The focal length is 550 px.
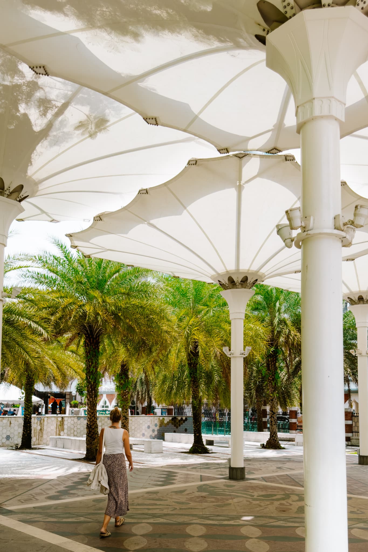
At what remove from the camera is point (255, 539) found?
27.8ft

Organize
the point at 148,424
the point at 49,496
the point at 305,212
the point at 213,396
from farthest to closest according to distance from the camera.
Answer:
the point at 148,424, the point at 213,396, the point at 49,496, the point at 305,212

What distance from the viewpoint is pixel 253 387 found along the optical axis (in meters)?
31.7

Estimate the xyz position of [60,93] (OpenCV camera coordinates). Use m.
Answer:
(-2.24, -3.31, 9.95)

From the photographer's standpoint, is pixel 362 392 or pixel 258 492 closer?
pixel 258 492

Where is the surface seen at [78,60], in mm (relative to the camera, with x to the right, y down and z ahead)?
(-1518, -3085, 7852)

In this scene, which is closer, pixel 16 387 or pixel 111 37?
pixel 111 37

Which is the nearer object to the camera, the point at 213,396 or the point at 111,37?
the point at 111,37

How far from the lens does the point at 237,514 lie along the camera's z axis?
10273 millimetres

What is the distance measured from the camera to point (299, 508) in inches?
433

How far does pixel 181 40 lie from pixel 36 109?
12.4 feet

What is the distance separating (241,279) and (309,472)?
12.2 metres

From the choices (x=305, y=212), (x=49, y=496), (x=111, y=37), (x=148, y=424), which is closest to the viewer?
(x=305, y=212)

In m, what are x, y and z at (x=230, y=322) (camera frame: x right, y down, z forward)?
(2.11, 2.14, 25.11)

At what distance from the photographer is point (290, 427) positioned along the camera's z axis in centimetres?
3581

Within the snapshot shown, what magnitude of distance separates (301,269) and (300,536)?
213 inches

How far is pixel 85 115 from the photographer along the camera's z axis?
34.4 ft

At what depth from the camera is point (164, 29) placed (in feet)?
24.3

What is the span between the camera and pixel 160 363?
78.9 ft

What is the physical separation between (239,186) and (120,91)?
5282 millimetres

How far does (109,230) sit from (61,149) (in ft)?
14.3

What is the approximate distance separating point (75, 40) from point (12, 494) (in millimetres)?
9906

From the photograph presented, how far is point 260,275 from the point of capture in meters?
17.4
